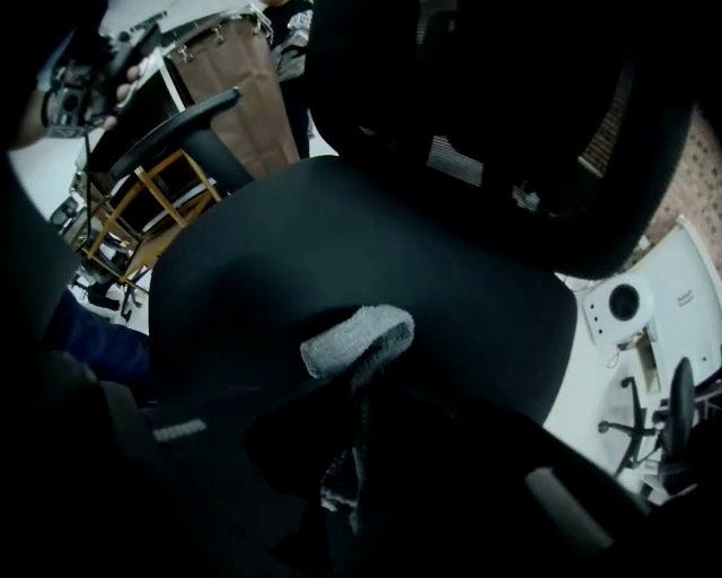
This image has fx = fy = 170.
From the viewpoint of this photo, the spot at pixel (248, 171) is 56 cm away.
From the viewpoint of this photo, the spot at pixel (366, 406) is 9 cm away.
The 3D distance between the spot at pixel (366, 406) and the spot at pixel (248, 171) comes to 88 cm.
